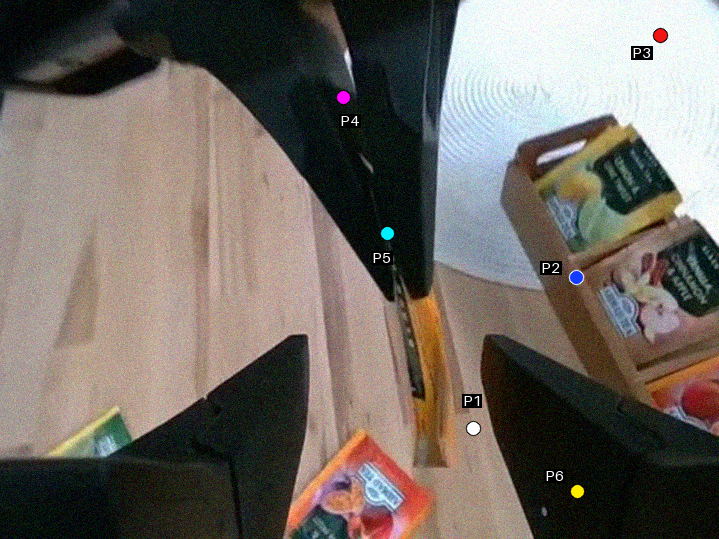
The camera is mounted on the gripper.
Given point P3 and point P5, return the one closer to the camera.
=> Point P5.
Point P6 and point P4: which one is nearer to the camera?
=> Point P6.
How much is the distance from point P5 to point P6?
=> 6 cm.
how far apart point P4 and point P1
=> 25 cm.
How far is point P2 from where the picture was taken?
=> 30 cm.
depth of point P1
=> 31 cm.
